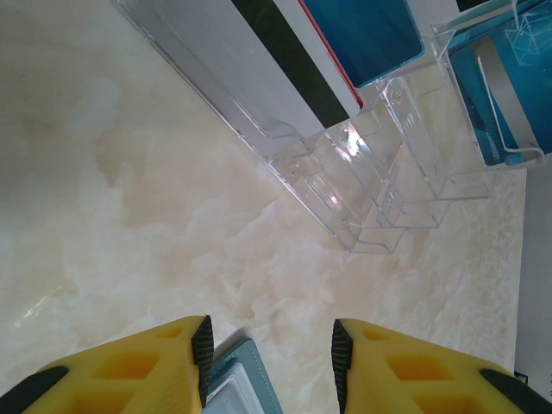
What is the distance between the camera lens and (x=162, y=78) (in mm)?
144

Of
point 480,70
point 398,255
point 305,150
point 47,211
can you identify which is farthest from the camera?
point 398,255

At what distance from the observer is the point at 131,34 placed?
13.4 centimetres

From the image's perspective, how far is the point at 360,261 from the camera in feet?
0.82

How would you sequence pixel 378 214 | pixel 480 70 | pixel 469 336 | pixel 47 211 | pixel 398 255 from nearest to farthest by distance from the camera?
pixel 47 211, pixel 480 70, pixel 378 214, pixel 398 255, pixel 469 336

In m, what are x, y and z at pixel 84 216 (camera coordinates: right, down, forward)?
(-0.071, 0.002, 0.129)

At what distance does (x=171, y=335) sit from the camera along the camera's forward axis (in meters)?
0.08

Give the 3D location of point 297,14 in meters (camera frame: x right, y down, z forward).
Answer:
(0.010, -0.071, 0.123)

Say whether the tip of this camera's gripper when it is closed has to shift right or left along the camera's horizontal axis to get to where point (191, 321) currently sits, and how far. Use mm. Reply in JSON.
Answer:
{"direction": "left", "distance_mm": 21}

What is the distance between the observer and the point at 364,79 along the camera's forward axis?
0.496 feet

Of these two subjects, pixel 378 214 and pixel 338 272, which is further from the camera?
pixel 378 214

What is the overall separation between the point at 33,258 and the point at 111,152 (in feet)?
0.16

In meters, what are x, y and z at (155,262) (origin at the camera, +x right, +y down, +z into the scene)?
(-0.051, 0.023, 0.149)

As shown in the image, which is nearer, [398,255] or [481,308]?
[398,255]

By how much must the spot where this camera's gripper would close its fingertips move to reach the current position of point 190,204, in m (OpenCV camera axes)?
(-0.038, -0.037, 0.064)

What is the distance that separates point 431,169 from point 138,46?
268mm

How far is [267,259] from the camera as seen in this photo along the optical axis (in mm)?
191

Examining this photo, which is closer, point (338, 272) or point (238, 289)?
point (238, 289)

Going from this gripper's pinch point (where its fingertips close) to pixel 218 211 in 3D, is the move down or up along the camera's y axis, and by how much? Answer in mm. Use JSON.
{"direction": "up", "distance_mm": 33}

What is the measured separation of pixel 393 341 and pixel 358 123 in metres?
0.18

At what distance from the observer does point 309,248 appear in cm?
21.3

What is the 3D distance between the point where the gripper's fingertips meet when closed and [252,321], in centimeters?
9.9

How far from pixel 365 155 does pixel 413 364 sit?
0.19 m

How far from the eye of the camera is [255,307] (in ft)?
0.62

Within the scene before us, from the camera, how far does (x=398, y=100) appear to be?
0.26m

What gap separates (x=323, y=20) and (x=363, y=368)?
129 mm

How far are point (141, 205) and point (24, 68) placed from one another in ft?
0.20
